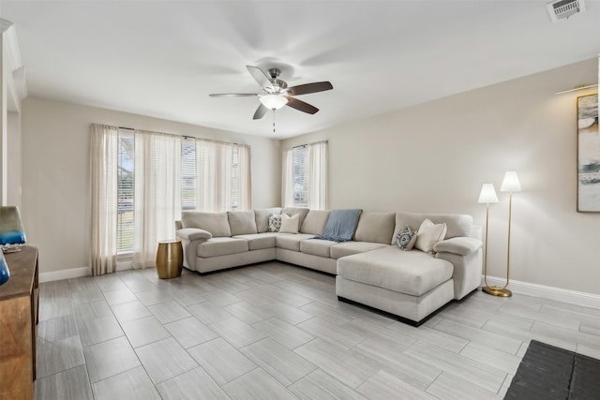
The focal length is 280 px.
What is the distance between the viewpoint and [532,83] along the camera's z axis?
10.7ft

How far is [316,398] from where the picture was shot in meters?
1.64

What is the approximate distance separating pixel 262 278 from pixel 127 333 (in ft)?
6.25

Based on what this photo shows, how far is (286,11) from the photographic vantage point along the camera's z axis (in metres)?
2.10

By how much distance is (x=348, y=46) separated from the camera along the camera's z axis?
2582 mm

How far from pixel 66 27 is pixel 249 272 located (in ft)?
11.7

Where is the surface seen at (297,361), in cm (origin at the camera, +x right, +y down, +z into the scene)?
(-2, 117, 202)

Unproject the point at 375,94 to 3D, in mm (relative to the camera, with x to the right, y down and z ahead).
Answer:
(1037, -1455, 3816)

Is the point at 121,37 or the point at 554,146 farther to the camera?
the point at 554,146

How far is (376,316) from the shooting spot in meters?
2.79

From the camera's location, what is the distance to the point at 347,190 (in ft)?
17.6

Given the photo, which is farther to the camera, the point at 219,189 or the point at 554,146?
the point at 219,189

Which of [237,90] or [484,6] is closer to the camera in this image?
[484,6]

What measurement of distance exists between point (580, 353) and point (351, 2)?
10.2ft

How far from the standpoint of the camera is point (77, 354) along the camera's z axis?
2.12m

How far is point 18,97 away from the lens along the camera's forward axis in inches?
137

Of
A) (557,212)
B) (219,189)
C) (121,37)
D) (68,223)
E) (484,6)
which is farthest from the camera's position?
(219,189)

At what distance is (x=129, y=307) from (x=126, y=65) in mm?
2607

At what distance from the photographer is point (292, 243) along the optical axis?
15.8 ft

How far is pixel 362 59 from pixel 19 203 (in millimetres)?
4393

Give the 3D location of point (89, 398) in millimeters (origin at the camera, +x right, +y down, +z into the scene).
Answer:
(-1253, 1183, 1654)

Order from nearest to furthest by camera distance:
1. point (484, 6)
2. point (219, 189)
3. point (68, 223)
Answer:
point (484, 6)
point (68, 223)
point (219, 189)

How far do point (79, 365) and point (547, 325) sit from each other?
3.88 m
